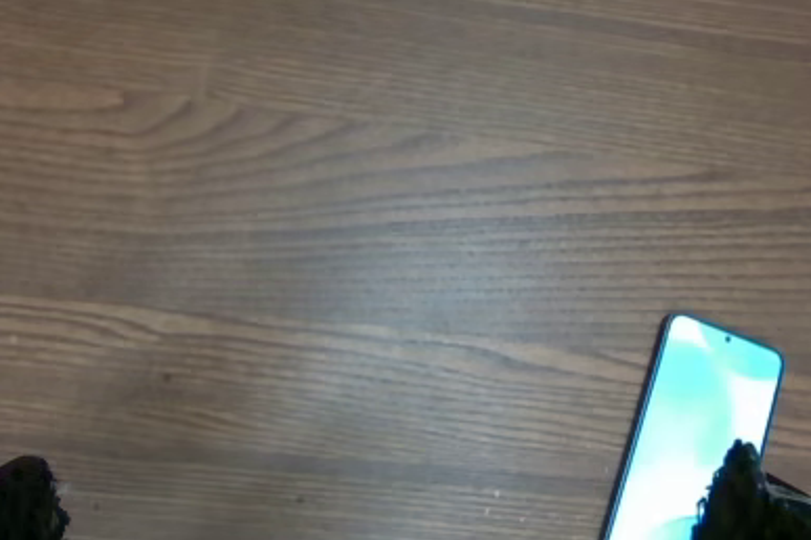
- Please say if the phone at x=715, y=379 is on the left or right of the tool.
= right
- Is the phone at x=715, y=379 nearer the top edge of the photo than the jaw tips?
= yes
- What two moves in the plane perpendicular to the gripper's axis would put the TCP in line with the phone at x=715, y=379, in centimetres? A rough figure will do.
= right by 19, then down by 17
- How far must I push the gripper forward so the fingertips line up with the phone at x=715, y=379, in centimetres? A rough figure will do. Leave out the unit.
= 26
